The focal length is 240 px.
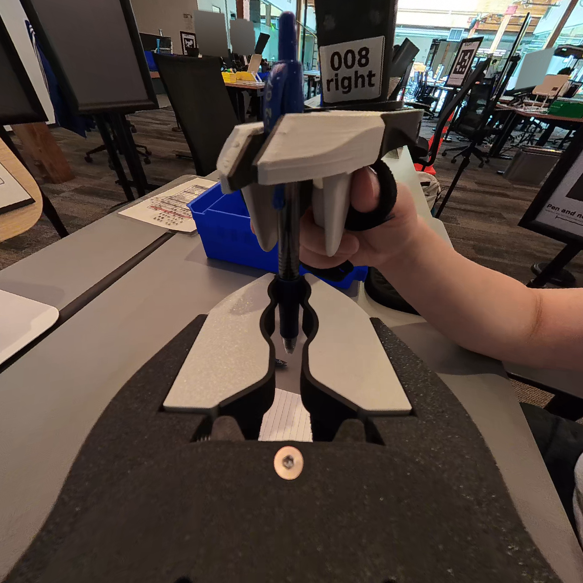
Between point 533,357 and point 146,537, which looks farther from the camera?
point 533,357

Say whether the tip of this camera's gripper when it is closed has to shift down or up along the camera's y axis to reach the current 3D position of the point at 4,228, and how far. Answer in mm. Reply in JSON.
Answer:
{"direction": "up", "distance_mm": 56}

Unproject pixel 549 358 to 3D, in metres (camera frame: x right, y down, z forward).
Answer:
(0.300, 0.078, 0.284)

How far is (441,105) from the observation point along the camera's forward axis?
4.950 m

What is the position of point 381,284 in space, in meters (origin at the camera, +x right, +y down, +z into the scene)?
(0.150, -0.012, 0.410)

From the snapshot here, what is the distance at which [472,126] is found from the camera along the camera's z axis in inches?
147.42

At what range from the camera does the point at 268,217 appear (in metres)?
0.123

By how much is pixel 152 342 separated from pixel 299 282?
0.274m

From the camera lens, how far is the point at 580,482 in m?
0.313

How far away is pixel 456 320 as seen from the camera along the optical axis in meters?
0.284

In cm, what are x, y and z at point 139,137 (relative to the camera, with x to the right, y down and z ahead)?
(-230.9, -235.0, 372.3)

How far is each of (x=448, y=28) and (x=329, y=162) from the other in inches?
300.90

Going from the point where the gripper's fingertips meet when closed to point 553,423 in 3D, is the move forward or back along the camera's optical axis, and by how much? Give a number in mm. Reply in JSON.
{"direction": "forward", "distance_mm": 253}

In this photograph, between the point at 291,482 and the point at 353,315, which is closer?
the point at 291,482

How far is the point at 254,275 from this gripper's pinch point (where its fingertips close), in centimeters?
29.2

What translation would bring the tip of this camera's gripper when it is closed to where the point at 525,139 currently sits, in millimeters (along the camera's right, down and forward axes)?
(4008, -2595, 4045)

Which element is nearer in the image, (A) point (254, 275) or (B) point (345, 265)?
(B) point (345, 265)

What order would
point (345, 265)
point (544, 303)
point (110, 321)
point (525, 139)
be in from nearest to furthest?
point (345, 265) → point (544, 303) → point (110, 321) → point (525, 139)

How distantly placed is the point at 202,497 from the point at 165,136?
16.221ft

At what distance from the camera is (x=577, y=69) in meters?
3.671

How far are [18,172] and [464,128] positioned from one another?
5206mm

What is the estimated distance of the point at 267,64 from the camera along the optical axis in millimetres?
4836

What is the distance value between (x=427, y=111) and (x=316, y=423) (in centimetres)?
641.7

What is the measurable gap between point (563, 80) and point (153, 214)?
543.7cm

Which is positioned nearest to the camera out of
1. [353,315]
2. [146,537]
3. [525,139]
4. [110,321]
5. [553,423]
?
[146,537]

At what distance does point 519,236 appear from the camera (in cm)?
212.6

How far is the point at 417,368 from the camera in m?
0.076
